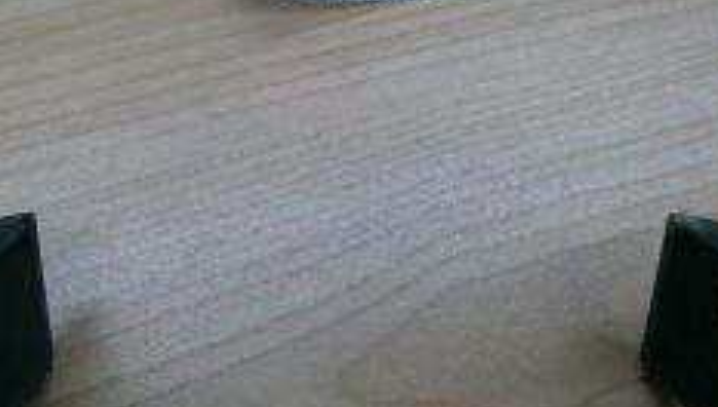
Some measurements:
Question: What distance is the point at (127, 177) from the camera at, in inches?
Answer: 4.3

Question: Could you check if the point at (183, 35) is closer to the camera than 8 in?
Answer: yes

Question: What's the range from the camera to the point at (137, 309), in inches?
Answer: 3.9

